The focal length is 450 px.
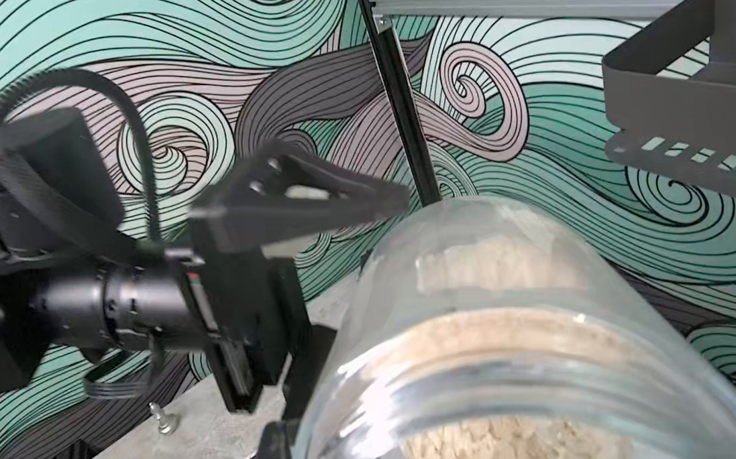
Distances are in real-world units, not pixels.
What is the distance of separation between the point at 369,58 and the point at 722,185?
0.604 m

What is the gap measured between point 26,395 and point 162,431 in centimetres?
21.7

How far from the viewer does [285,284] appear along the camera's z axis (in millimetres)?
256

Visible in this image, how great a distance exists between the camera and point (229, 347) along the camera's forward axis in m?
0.226

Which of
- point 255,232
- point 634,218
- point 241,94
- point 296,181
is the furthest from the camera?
point 241,94

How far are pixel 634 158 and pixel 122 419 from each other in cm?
84.0

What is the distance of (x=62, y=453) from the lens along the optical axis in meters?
0.739

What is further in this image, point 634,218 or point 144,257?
point 634,218

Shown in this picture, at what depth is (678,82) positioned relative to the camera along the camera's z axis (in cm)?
24.2

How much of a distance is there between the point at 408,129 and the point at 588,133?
1.109ft

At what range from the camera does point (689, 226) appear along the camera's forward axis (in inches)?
18.91

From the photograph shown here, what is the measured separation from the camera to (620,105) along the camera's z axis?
277mm

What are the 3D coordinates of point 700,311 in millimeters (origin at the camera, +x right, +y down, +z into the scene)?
(342, 76, 520)

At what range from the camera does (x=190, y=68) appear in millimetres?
624

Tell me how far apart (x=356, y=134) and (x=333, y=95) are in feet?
0.274

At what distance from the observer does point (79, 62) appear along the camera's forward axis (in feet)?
1.791

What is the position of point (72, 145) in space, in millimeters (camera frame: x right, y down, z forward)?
(-143, -38, 200)

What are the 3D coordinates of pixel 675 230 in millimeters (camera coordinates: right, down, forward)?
(306, -2, 496)

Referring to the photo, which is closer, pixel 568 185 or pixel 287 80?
pixel 568 185

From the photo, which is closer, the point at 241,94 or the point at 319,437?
the point at 319,437

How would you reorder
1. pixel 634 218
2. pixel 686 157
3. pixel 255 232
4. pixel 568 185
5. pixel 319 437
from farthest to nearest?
1. pixel 568 185
2. pixel 634 218
3. pixel 686 157
4. pixel 255 232
5. pixel 319 437

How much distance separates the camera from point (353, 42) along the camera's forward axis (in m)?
0.745

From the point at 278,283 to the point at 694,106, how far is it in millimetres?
229
